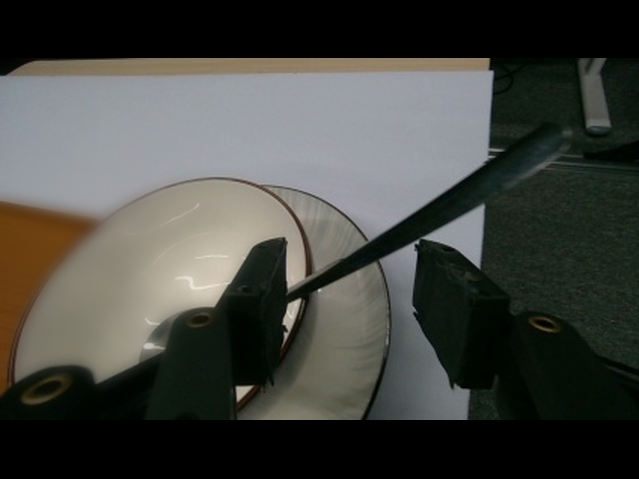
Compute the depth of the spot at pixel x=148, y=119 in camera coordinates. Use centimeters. 36.2 cm
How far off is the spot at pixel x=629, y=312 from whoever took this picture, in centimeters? 80.6 cm
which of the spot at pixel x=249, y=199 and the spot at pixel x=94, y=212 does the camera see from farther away The spot at pixel x=94, y=212
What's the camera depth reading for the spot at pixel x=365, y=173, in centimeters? 24.6 cm
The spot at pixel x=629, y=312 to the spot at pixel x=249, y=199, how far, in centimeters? 105.2 cm
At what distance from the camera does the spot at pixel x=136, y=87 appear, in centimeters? 42.1 cm
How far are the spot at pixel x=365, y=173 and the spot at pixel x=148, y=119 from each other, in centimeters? 26.6 cm
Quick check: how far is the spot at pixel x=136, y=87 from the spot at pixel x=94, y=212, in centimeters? 22.9 cm
